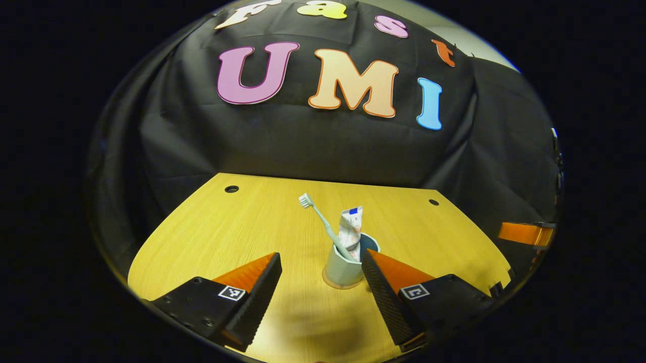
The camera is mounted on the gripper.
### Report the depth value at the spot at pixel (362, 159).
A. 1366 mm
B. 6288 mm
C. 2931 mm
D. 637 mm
D

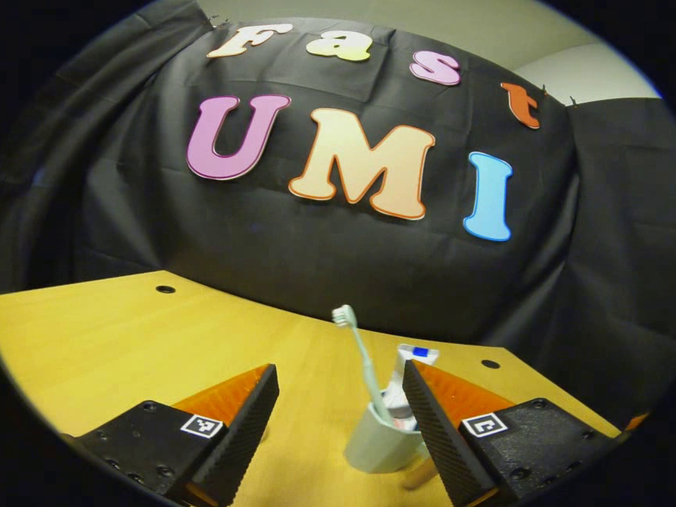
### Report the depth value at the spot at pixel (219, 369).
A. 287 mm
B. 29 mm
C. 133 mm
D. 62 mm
A

